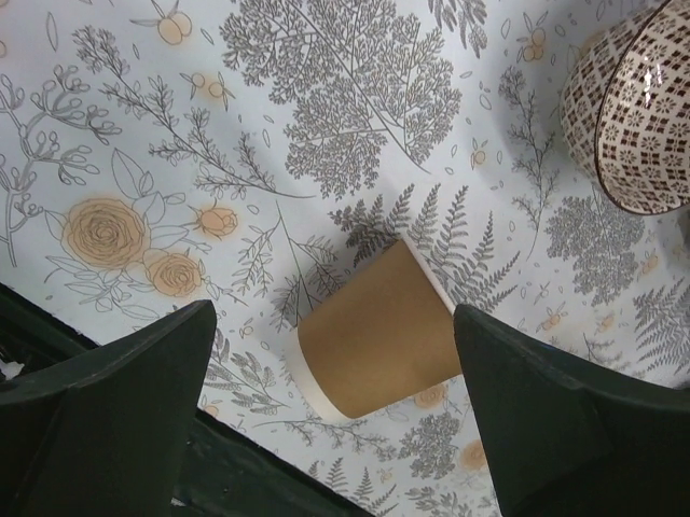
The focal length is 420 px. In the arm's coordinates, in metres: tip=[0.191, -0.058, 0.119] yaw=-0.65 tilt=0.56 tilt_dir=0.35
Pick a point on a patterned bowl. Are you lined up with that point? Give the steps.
Patterned bowl: at (626, 113)
Going straight down, the gripper lands at: (275, 223)
Gap right in the picture ≈ 0.220 m
Gap up in the picture ≈ 0.057 m
Picture right, in the arm's axes = (cos(yaw), sin(yaw)) = (cos(-0.65), sin(-0.65)) = (0.796, -0.605)
Picture up, in the arm's axes = (-sin(yaw), cos(yaw)) = (0.605, 0.796)
Move = gap right × picture right + gap up × picture up = 0.220 × (0.796, -0.605) + 0.057 × (0.605, 0.796) = (0.210, -0.088) m
Target = tip + move = (0.191, -0.058) + (0.210, -0.088) = (0.401, -0.146) m
Distance to move = √(0.210² + (-0.088)²) = 0.228 m
Lined up (within 0.02 m)? 0.228 ≥ 0.02, so no
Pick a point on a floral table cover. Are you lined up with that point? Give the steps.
Floral table cover: at (223, 151)
Going straight down, the gripper lands at: (275, 223)
Gap right in the picture ≈ -0.025 m
Gap up in the picture ≈ 0.041 m
Picture right, in the arm's axes = (cos(yaw), sin(yaw)) = (cos(-0.65), sin(-0.65)) = (0.796, -0.605)
Picture up, in the arm's axes = (-sin(yaw), cos(yaw)) = (0.605, 0.796)
Move = gap right × picture right + gap up × picture up = -0.025 × (0.796, -0.605) + 0.041 × (0.605, 0.796) = (0.005, 0.048) m
Target = tip + move = (0.191, -0.058) + (0.005, 0.048) = (0.196, -0.010) m
Distance to move = √(0.005² + 0.048²) = 0.048 m
Lined up (within 0.02 m)? 0.048 ≥ 0.02, so no
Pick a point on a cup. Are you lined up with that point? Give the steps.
Cup: at (377, 344)
Going straight down, the gripper lands at: (275, 223)
Gap right in the picture ≈ 0.034 m
Gap up in the picture ≈ -0.043 m
Picture right, in the arm's axes = (cos(yaw), sin(yaw)) = (cos(-0.65), sin(-0.65)) = (0.796, -0.605)
Picture up, in the arm's axes = (-sin(yaw), cos(yaw)) = (0.605, 0.796)
Move = gap right × picture right + gap up × picture up = 0.034 × (0.796, -0.605) + (-0.043) × (0.605, 0.796) = (0.001, -0.055) m
Target = tip + move = (0.191, -0.058) + (0.001, -0.055) = (0.192, -0.113) m
Distance to move = √(0.001² + (-0.055)²) = 0.055 m
Lined up (within 0.02 m)? 0.055 ≥ 0.02, so no
